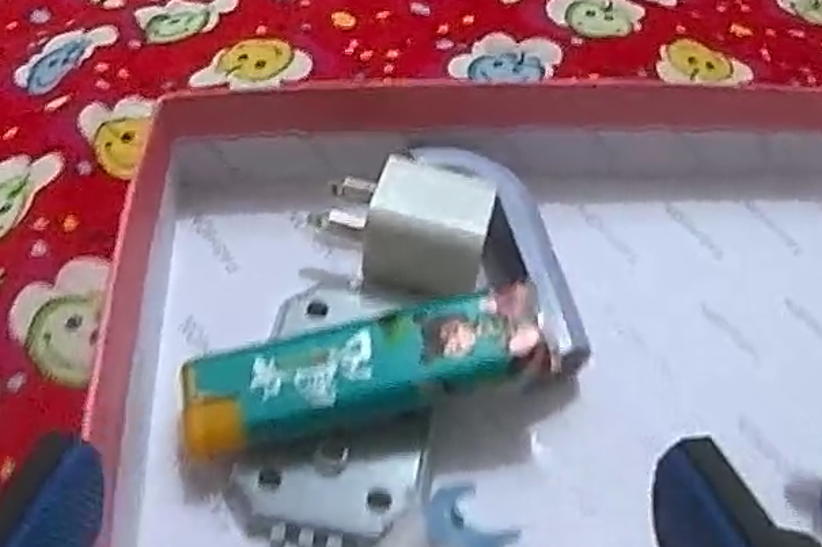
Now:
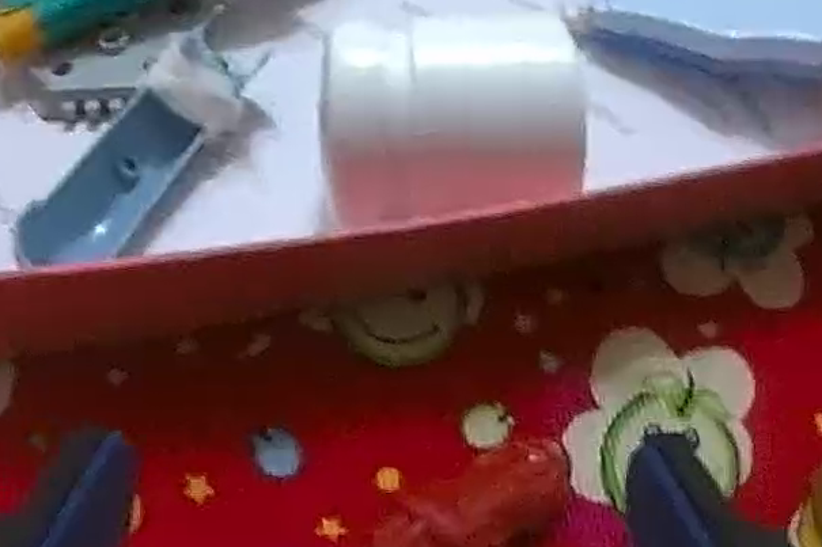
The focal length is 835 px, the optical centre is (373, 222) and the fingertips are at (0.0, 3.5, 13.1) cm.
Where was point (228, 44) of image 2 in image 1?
[452, 458]
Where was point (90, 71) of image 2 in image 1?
[304, 493]
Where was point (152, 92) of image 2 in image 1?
out of view
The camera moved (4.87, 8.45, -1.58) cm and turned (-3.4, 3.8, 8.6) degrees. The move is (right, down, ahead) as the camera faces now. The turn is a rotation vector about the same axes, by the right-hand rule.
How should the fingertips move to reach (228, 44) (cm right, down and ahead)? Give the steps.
Same point in image 1: (452, 458)
Lens distortion: small
With the camera's turn undone = (452, 458) rotated by (3.4, -3.8, -8.6) degrees = (426, 394)
Parallax in y = 394 - 44 = 350 px
Pixels from centre = 394 - 222 = 172 px
Depth = (focal length * move down - pixels from centre * move ahead) / parallax = (835 * 8.45 - 172 * (-1.58)) / 350 = (7055.75 - (-271.76)) / 350 = 7327.51 / 350 = 20.9 cm
Right of the camera ≈ -3.7 cm
Down from the camera ≈ -4.6 cm
Offset = (right, down, depth) - fingertips = (-3.7, -4.6, 20.9) - (0.0, 3.5, 13.1) = (-3.7, -8.1, 7.8) cm
Between the fingers? no
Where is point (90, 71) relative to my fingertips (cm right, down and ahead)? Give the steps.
Same point in image 1: (304, 493)
Lens distortion: significant, but it mostly cancels in the depth
With the camera's turn undone = (304, 493) rotated by (3.4, -3.8, -8.6) degrees = (287, 452)
Parallax in y = 452 - 71 = 381 px
Pixels from centre = 452 - 222 = 230 px
Depth = (focal length * move down - pixels from centre * move ahead) / parallax = (835 * 8.45 - 230 * (-1.58)) / 381 = (7055.75 - (-363.4)) / 381 = 7419.15 / 381 = 19.5 cm
Right of the camera ≈ -7.0 cm
Down from the camera ≈ -3.7 cm
Offset = (right, down, depth) - fingertips = (-7.0, -3.7, 19.5) - (0.0, 3.5, 13.1) = (-7.0, -7.2, 6.4) cm
Between the fingers? no
